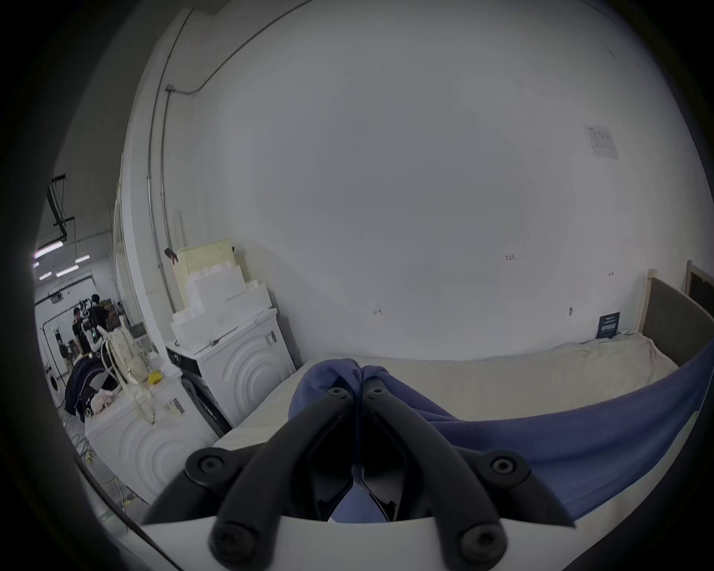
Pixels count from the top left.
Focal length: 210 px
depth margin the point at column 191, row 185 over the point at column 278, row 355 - 8.0 inches
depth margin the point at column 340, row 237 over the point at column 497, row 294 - 8.7 inches
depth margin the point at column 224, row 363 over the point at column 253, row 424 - 5.1 inches
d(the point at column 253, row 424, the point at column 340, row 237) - 37.7 inches
